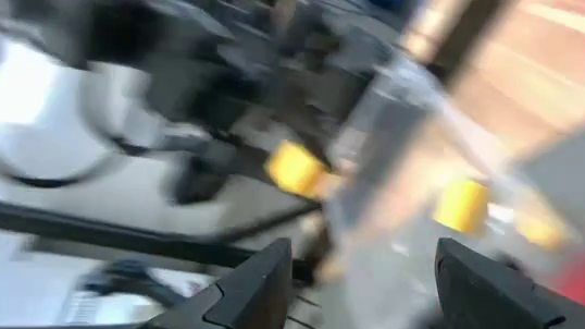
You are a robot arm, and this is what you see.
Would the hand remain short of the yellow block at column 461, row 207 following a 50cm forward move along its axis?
No
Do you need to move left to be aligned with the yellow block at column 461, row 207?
No
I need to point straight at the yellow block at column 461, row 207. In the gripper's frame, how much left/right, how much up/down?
Right: 14.4cm, down: 11.4cm
